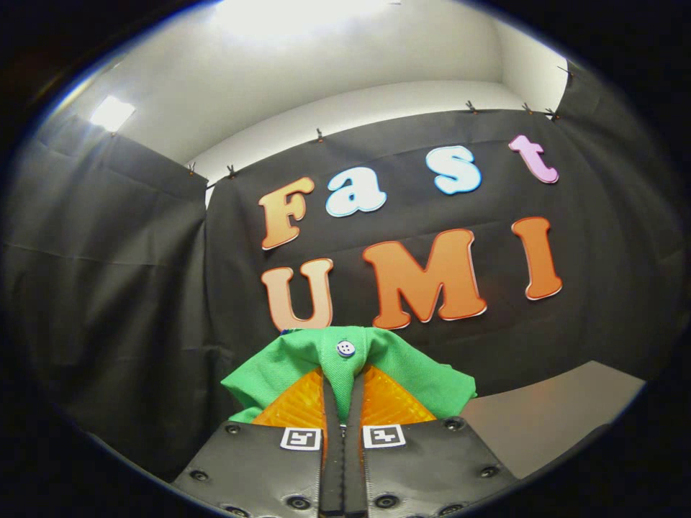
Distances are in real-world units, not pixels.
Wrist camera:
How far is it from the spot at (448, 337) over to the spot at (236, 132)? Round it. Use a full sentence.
The actual distance between the spot at (448, 337) and the spot at (236, 132) is close to 354 cm.

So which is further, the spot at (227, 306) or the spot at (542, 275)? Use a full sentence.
Given the spot at (227, 306) and the spot at (542, 275), the farther one from the lens is the spot at (227, 306).

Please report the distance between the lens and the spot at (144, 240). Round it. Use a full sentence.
Seen from the camera, the spot at (144, 240) lies at a depth of 73 cm.

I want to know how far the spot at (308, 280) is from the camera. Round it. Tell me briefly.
The camera depth at the spot at (308, 280) is 88 cm.

